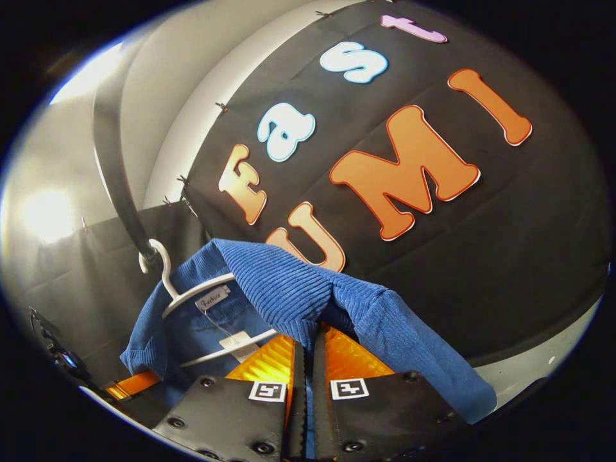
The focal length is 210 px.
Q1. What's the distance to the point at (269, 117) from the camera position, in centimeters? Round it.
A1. It's 69 cm away.

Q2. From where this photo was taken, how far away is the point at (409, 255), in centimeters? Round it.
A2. The camera is 59 cm from the point at (409, 255).

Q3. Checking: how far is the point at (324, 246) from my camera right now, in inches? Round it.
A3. Approximately 28 in.

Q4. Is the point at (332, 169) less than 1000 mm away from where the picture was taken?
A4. yes

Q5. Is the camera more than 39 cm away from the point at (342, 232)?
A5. yes

